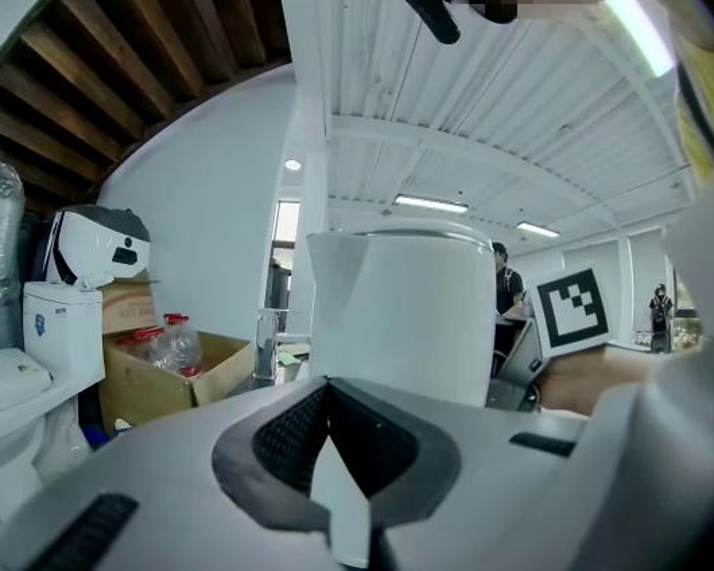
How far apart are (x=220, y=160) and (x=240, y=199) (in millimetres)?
380

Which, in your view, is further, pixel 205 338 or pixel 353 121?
pixel 353 121

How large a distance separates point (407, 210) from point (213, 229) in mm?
3456

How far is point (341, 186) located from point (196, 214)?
9.357 feet

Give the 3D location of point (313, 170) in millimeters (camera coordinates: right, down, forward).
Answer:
(-475, -1326, 2083)

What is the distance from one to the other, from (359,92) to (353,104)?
0.562 ft

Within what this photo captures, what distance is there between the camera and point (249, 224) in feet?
3.48

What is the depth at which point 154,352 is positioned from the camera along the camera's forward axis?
66.9 centimetres

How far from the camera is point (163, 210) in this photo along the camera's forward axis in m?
0.97

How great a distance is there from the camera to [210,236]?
1.02 m

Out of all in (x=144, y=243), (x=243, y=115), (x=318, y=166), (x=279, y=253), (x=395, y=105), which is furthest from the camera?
(x=279, y=253)

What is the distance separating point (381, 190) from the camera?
347.7 centimetres

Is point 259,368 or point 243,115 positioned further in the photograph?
point 243,115

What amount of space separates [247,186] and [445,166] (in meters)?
2.71

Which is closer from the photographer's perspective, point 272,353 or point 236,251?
point 272,353

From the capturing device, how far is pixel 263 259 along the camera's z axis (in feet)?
3.52

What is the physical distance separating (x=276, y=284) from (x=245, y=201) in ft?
3.32

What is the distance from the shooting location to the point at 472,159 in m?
2.09

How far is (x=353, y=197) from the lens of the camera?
12.480ft

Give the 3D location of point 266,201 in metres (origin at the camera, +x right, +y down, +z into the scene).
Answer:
(-0.538, -0.509, 1.079)

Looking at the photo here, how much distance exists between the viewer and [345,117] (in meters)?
1.82

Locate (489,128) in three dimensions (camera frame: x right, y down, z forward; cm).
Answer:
(155.8, -171.2, 176.0)

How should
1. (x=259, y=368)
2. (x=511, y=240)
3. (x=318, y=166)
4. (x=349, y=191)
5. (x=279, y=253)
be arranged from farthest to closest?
(x=279, y=253), (x=511, y=240), (x=349, y=191), (x=318, y=166), (x=259, y=368)
